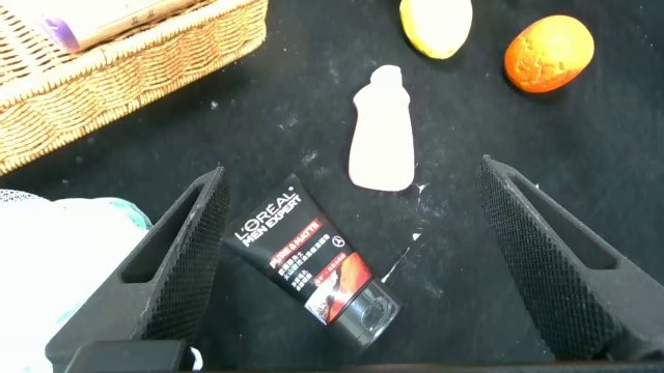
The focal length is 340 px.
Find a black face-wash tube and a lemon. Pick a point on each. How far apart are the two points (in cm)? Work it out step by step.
Black face-wash tube: at (286, 238), depth ≈ 23.6 cm
Lemon: at (437, 20), depth ≈ 31.5 cm
Offset in the image plane ≈ 23.5 cm
Depth offset = 31.5 - 23.6 = 7.9 cm
Distance = sqrt(offset in the image plane^2 + depth offset^2) = sqrt(23.5^2 + 7.9^2) = 24.8 cm
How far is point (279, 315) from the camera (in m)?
0.237
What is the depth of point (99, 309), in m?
0.068
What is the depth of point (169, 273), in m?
0.075
